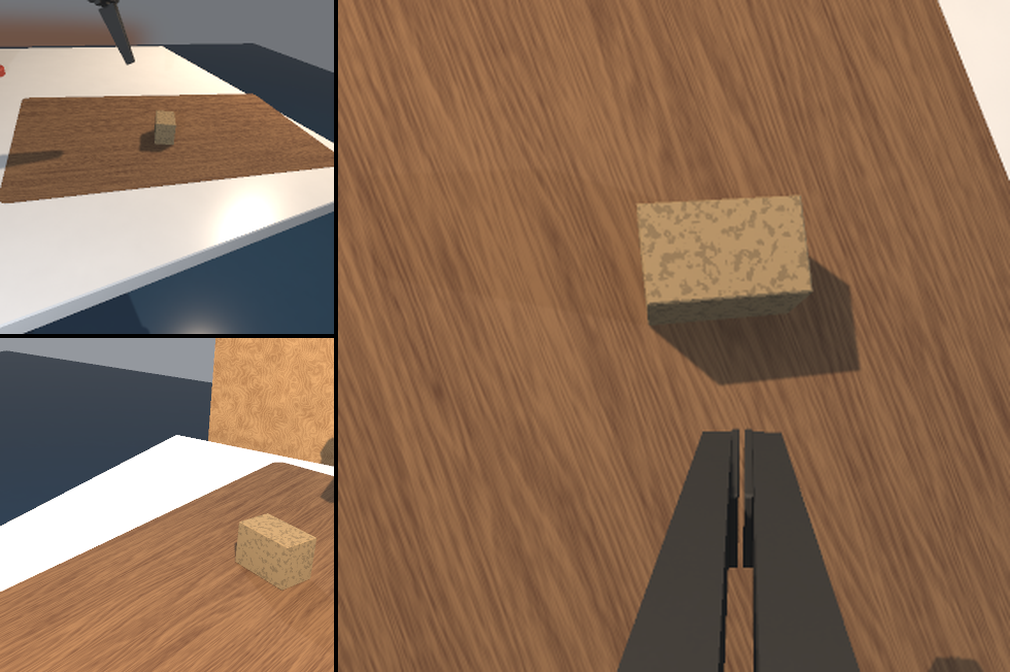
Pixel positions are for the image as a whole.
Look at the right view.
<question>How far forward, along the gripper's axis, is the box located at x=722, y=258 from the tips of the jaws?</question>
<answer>Around 12.1 centimetres forward.</answer>
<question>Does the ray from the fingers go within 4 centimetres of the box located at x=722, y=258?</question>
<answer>yep</answer>
